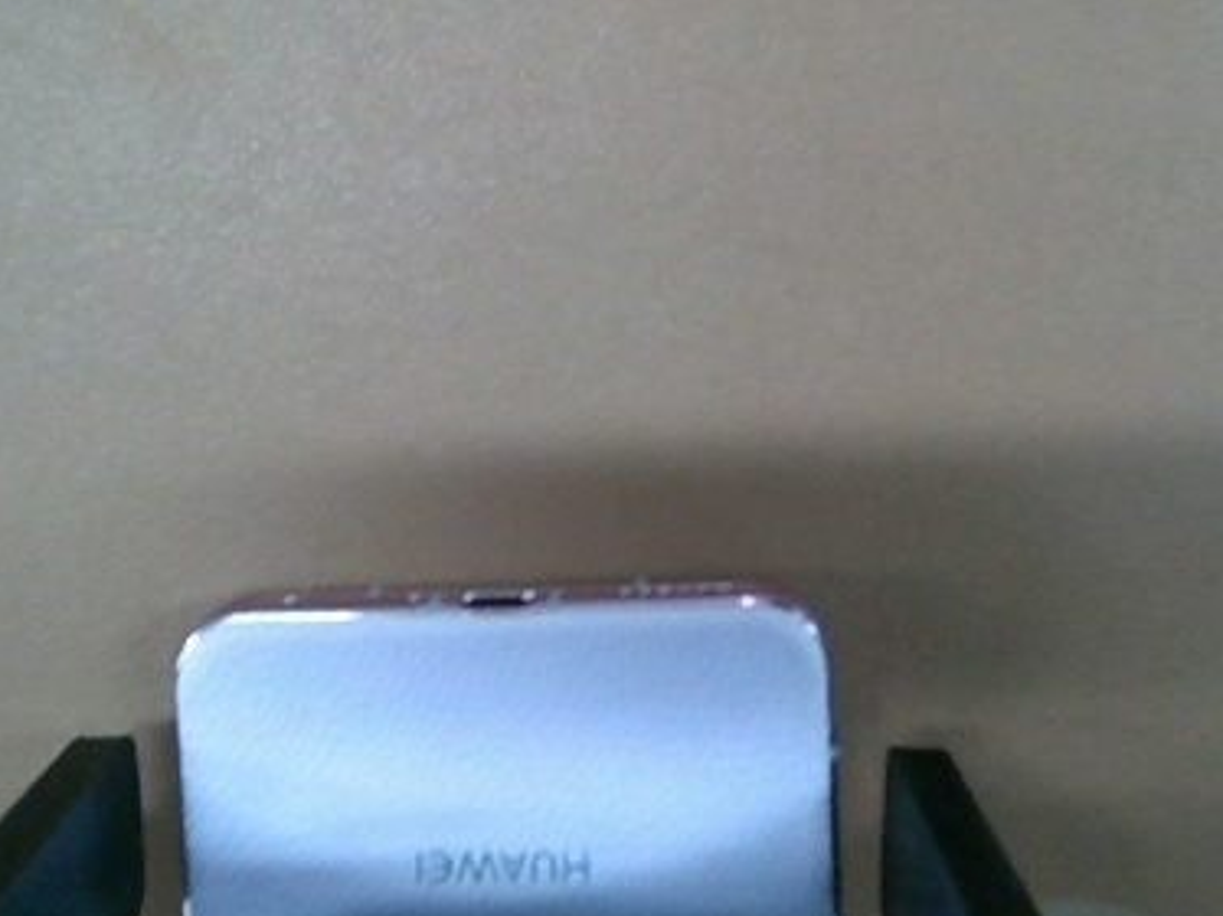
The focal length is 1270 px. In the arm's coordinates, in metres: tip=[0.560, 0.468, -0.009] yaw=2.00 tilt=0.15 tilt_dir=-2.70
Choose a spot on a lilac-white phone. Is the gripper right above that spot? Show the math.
Lilac-white phone: pixel (498, 852)
Spot straight below the gripper: (523, 776)
Offset right in the picture ≈ -0.001 m
Offset up in the picture ≈ 0.000 m
Picture right, in the arm's axes = (cos(yaw), sin(yaw)) = (cos(2.00), sin(2.00)) = (-0.416, 0.909)
Picture up, in the arm's axes = (-sin(yaw), cos(yaw)) = (-0.909, -0.416)
Move = offset right × picture right + offset up × picture up = -0.001 × (-0.416, 0.909) + 0.000 × (-0.909, -0.416) = (0.000, -0.001) m
Target = tip + move = (0.560, 0.468) + (0.000, -0.001) = (0.560, 0.467) m
Distance to move = √(0.000² + (-0.001)²) = 0.001 m
Lined up (within 0.02 m)? 0.001 < 0.02, so yes
